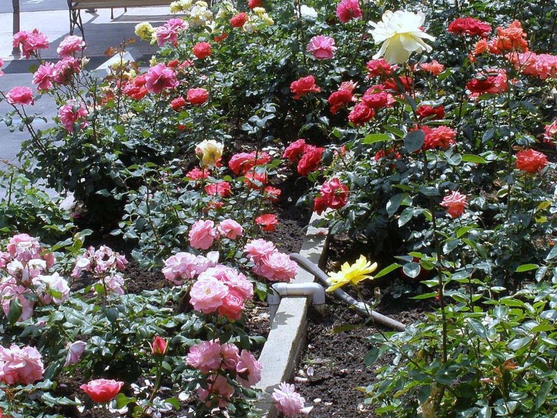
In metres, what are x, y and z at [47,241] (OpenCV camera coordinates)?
(-1.00, 0.14, 4.04)

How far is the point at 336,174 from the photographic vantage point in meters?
4.15

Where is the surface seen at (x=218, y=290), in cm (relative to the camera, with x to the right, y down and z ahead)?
(-16, 22, 249)

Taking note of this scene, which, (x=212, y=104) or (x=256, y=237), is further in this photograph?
(x=212, y=104)

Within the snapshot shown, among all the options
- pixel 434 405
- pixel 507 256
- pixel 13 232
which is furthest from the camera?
pixel 13 232

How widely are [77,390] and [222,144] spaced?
46.7 inches

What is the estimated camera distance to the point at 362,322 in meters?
3.58

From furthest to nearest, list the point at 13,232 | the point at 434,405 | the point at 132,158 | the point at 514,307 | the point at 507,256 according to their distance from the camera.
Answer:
1. the point at 132,158
2. the point at 13,232
3. the point at 507,256
4. the point at 514,307
5. the point at 434,405

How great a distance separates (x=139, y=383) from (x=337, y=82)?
103 inches

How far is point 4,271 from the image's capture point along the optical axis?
2982 millimetres

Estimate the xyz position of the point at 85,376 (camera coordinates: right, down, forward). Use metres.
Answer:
(-0.59, 0.51, 2.86)

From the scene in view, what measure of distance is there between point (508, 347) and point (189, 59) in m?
3.85

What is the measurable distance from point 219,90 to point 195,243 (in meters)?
2.47

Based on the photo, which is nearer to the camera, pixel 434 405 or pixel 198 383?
pixel 434 405

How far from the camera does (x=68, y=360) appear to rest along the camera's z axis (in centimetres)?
275

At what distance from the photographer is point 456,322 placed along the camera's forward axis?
7.85ft

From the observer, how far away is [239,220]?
3738 millimetres

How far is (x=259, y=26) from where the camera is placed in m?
5.83

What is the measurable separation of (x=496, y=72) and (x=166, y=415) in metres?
2.31

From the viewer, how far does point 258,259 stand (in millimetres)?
2986

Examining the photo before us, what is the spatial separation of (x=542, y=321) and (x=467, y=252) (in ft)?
3.86

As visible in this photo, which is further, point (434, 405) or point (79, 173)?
point (79, 173)

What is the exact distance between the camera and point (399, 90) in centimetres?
223
